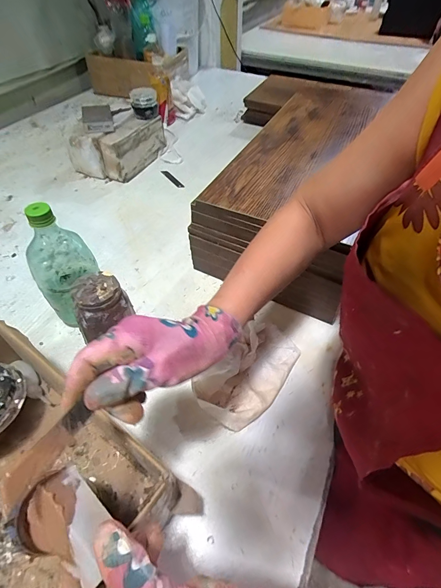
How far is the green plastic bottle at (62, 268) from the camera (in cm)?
47.3
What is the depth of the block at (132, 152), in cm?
84.7
